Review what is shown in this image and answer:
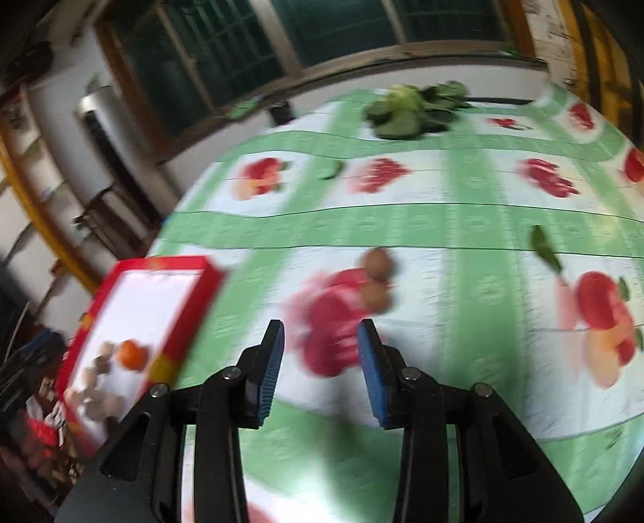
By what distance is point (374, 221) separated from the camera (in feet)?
0.735

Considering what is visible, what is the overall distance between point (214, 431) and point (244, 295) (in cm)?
17.6

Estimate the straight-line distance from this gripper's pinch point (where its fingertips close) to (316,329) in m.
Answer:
0.040

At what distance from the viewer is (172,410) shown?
6.2cm

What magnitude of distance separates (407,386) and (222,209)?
1.122 ft

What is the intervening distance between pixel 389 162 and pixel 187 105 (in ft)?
5.997

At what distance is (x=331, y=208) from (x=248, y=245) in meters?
0.104

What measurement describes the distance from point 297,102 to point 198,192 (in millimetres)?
1052

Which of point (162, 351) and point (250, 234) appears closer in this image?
point (162, 351)

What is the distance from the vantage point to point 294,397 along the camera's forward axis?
13.8 centimetres

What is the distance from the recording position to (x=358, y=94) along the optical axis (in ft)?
1.463

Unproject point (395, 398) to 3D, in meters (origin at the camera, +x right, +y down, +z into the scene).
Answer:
(0.025, 0.043, 0.069)

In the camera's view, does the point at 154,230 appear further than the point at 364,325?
Yes

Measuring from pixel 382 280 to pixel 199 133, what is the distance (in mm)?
1753

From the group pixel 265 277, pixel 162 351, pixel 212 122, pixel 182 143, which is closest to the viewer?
pixel 162 351

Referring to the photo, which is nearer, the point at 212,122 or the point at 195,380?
the point at 195,380

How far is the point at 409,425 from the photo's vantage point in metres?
0.056

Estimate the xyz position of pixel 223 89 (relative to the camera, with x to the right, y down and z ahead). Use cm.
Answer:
(-66.3, -122.7, 130.8)

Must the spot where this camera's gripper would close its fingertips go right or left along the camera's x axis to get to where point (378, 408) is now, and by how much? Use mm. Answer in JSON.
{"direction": "right", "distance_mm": 19}

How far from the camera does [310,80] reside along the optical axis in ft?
3.359

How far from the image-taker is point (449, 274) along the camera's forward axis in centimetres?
15.7

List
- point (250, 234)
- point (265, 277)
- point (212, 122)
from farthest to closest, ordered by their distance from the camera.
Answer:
point (212, 122) → point (250, 234) → point (265, 277)

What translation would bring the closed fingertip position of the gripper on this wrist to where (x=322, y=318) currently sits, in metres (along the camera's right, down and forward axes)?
(0.001, 0.001, 0.044)

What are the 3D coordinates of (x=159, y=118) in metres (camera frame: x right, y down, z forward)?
(-1.296, -1.198, 1.433)

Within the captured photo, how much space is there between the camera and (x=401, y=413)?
0.066m

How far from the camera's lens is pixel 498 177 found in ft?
0.667

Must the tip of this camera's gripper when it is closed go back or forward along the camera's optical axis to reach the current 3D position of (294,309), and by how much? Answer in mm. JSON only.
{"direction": "forward", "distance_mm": 59}
